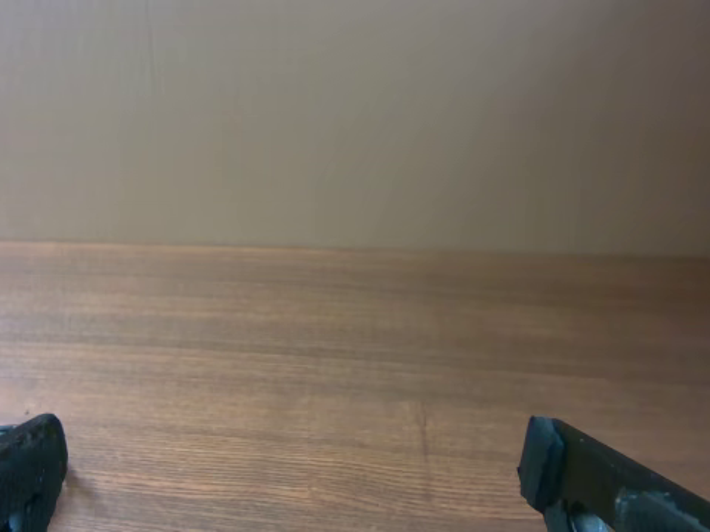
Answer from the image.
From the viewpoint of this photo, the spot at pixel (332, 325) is 46.6 cm away.
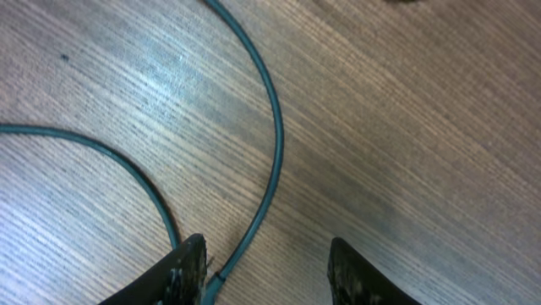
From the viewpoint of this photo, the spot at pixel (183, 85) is 13.1 cm away.
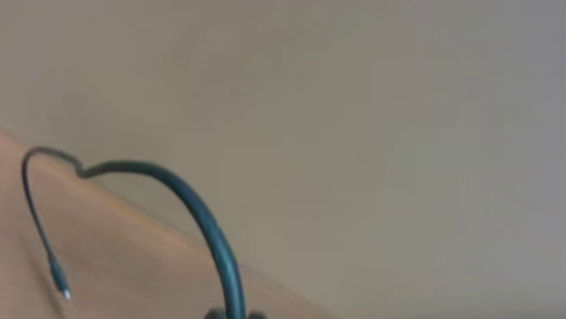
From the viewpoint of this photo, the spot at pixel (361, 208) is 55.3 cm away.
